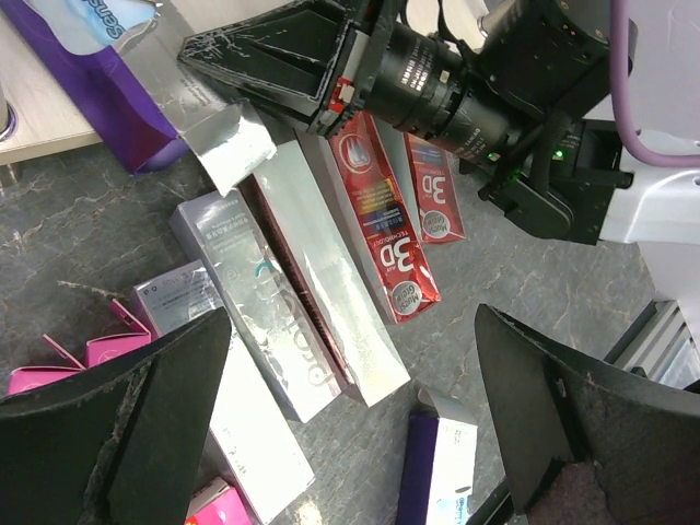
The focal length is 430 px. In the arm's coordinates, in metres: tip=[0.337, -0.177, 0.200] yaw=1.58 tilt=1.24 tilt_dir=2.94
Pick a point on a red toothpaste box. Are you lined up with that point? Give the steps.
Red toothpaste box: pixel (385, 243)
Where the gripper would land if lowered vertically: (216, 357)
Gap right in the picture ≈ 0.123 m
Gap up in the picture ≈ 0.098 m
Picture right, in the arm's axes = (cos(yaw), sin(yaw)) = (cos(1.58), sin(1.58)) = (-0.009, 1.000)
Picture up, in the arm's axes = (-sin(yaw), cos(yaw)) = (-1.000, -0.009)
Move = gap right * picture right + gap up * picture up = 0.123 * (-0.009, 1.000) + 0.098 * (-1.000, -0.009) = (-0.099, 0.122) m
Target = tip + move = (0.337, -0.177) + (-0.099, 0.122) = (0.238, -0.055) m
Length of the move = sqrt((-0.099)^2 + 0.122^2) = 0.157 m
Lined up (within 0.02 m)? 0.157 >= 0.02, so no
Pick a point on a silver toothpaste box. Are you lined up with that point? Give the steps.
Silver toothpaste box: pixel (214, 229)
Where the gripper would land if lowered vertically: (216, 357)
Gap right in the picture ≈ -0.018 m
Gap up in the picture ≈ 0.080 m
Picture right, in the arm's axes = (cos(yaw), sin(yaw)) = (cos(1.58), sin(1.58)) = (-0.009, 1.000)
Picture up, in the arm's axes = (-sin(yaw), cos(yaw)) = (-1.000, -0.009)
Move = gap right * picture right + gap up * picture up = -0.018 * (-0.009, 1.000) + 0.080 * (-1.000, -0.009) = (-0.080, -0.019) m
Target = tip + move = (0.337, -0.177) + (-0.080, -0.019) = (0.257, -0.196) m
Length of the move = sqrt((-0.080)^2 + (-0.019)^2) = 0.082 m
Lined up (within 0.02 m)? 0.082 >= 0.02, so no
